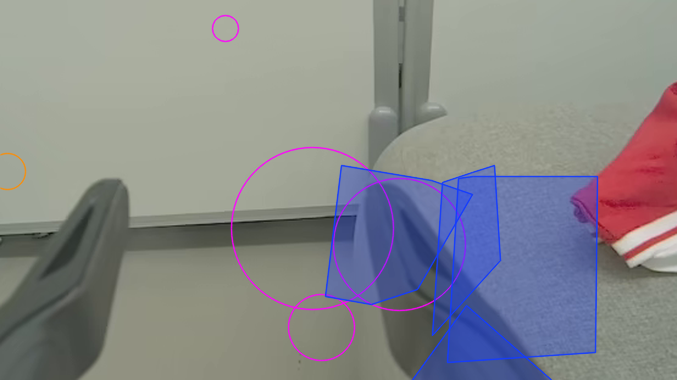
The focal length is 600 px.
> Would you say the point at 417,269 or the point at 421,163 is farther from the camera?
The point at 421,163
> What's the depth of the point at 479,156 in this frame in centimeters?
~48.6 cm
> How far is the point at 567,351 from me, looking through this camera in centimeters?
~31.7 cm
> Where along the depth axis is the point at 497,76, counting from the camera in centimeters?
~83.9 cm
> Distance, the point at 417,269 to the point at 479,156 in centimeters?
~40.6 cm
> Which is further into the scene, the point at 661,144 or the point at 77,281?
The point at 661,144
